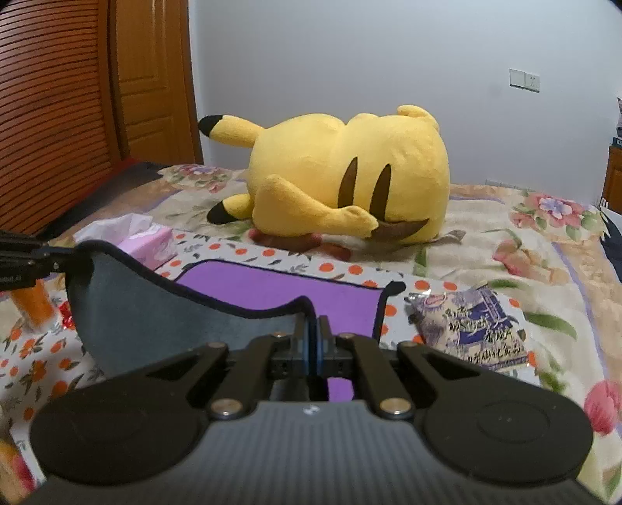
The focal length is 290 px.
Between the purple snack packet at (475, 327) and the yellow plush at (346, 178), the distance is 12.1 inches.
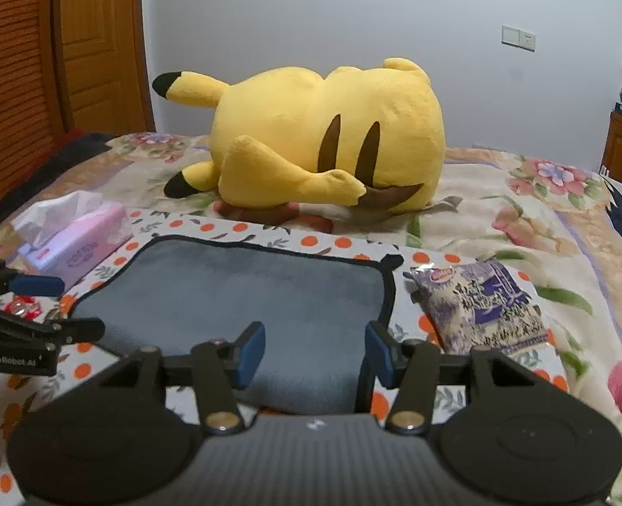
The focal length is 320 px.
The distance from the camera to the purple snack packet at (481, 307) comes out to 9.8 inches.
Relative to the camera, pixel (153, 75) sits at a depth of 60.0 inches.
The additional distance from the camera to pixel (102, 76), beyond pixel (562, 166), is 23.2 inches.
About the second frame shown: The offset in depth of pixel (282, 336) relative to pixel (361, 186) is -6.5 inches.
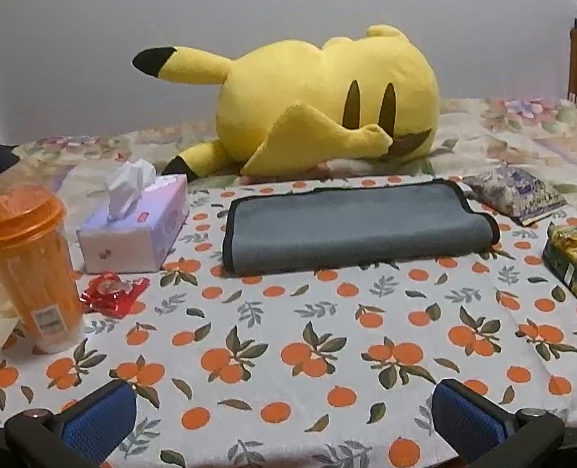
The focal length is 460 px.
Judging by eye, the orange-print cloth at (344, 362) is 13.7 inches from the camera.
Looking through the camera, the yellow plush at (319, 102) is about 28.5 inches away.
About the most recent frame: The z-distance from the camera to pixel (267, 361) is 14.0 inches.
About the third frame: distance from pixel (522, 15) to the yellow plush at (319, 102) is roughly 59.4 inches
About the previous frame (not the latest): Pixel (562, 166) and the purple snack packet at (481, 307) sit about 26.5 inches from each other.
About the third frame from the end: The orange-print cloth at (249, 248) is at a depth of 18.6 inches.
